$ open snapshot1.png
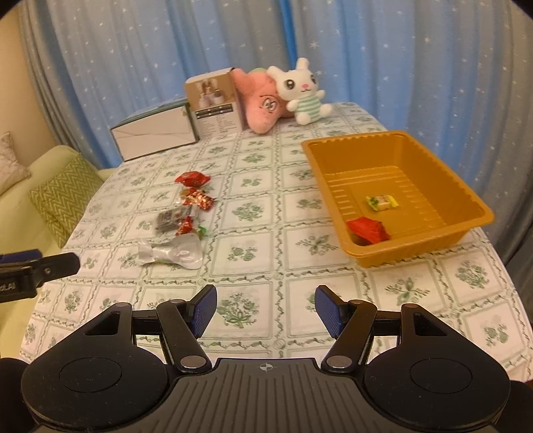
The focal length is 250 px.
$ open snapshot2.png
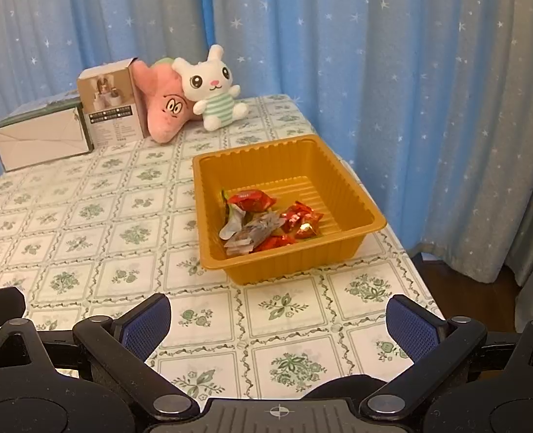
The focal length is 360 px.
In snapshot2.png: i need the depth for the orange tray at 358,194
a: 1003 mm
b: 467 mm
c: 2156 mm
b
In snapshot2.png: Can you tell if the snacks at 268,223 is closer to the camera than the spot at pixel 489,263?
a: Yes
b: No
a
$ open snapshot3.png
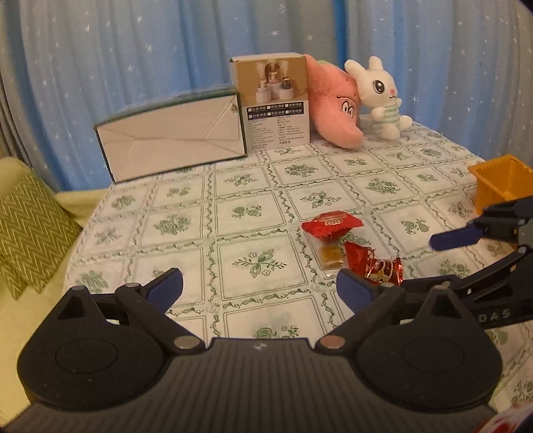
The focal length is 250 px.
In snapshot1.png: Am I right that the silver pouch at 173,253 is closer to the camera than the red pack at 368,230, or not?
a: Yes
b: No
b
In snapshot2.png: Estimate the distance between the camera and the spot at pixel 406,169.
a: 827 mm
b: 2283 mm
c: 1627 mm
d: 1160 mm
d
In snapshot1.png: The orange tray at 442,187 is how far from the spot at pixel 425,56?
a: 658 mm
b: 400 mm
a
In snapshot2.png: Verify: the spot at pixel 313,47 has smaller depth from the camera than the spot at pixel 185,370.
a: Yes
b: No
b
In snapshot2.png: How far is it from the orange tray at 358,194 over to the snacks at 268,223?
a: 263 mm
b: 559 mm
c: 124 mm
c
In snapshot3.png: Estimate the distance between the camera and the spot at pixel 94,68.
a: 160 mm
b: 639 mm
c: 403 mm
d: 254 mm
b
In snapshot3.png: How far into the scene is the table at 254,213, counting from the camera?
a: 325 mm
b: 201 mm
a
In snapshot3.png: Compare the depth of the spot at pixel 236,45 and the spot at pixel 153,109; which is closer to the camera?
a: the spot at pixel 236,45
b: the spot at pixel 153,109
b
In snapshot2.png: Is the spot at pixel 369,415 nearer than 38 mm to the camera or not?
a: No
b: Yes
a
